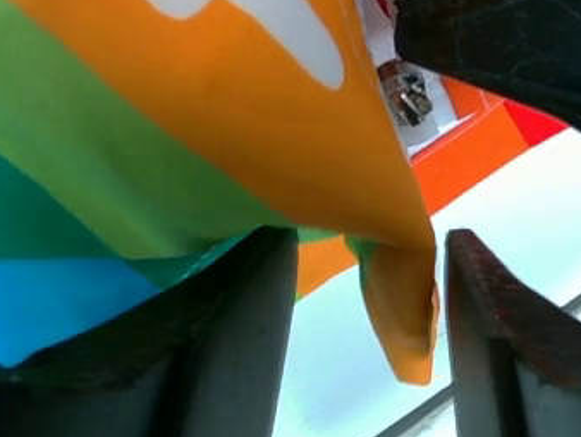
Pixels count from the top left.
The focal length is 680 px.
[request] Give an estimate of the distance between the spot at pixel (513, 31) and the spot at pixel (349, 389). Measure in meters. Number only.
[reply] 0.154
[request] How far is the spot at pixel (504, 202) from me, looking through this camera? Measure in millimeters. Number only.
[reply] 202
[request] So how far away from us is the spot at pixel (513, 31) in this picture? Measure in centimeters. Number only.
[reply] 9.8
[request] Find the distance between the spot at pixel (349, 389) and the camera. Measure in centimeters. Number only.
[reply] 22.6
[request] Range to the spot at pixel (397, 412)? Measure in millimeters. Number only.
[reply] 248
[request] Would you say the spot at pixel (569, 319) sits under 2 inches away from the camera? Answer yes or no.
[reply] No.
